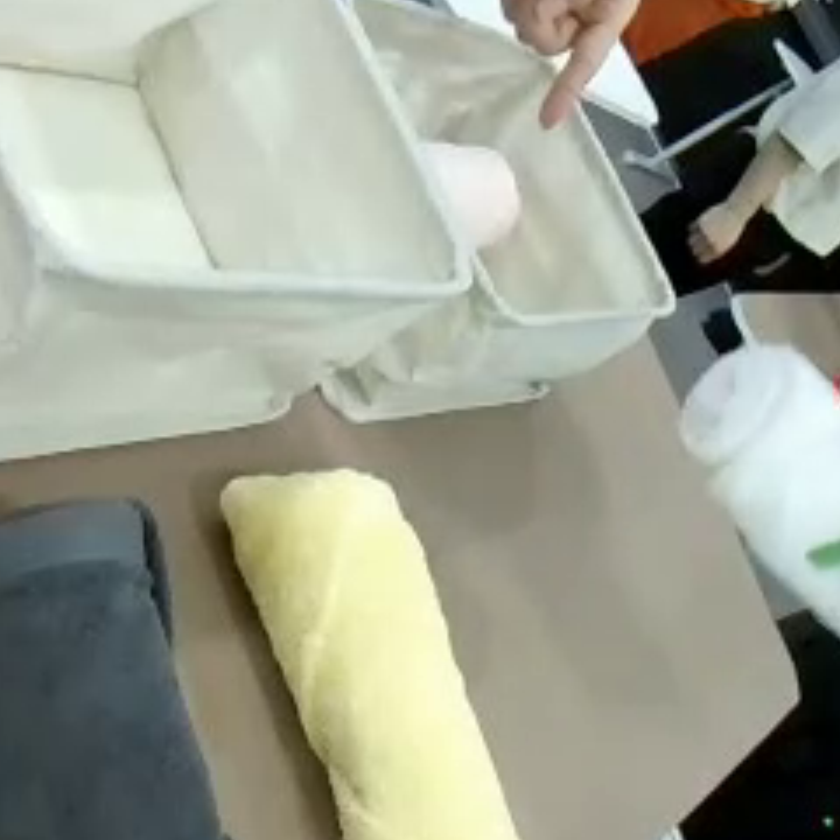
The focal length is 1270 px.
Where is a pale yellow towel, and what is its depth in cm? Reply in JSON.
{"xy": [330, 558], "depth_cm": 54.7}
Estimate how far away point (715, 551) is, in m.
1.089
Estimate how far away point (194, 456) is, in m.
0.592
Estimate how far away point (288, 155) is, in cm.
61.8
